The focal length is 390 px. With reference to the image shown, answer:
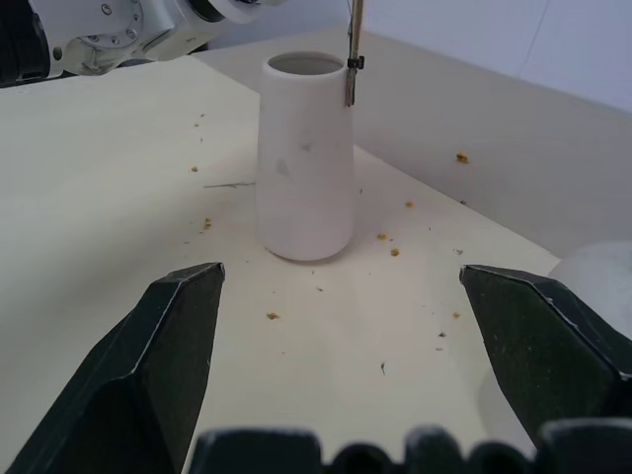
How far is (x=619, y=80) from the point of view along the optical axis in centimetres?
54.3

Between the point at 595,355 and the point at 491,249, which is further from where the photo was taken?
the point at 491,249

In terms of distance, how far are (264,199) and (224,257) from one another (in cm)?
6.1

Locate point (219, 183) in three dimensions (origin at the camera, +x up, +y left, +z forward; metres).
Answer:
(0.053, 0.090, 0.387)

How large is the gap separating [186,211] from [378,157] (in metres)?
0.221

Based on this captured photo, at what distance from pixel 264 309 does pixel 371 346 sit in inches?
3.03

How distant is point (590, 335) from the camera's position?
6.4cm

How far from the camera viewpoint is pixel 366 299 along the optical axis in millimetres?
283

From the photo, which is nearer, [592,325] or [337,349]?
[592,325]

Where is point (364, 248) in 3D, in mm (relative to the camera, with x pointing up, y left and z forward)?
(-10, -45, 326)

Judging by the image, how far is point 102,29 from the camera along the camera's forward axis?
21.3 cm

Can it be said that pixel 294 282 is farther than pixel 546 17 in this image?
No

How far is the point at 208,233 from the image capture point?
12.93 inches

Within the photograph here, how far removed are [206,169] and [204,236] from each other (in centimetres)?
10.8

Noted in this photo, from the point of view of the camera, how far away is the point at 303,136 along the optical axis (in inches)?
9.39

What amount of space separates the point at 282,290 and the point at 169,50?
0.181m

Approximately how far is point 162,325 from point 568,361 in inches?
2.74

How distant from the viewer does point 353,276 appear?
30.0 cm

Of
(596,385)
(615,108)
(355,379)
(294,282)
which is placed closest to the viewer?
(596,385)

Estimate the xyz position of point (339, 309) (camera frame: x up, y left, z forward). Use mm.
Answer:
(-51, -20, 275)

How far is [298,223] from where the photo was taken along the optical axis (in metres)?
0.277

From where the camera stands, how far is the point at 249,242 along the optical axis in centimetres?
32.3

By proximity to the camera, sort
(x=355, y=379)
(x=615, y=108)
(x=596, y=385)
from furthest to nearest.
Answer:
(x=615, y=108) > (x=355, y=379) > (x=596, y=385)
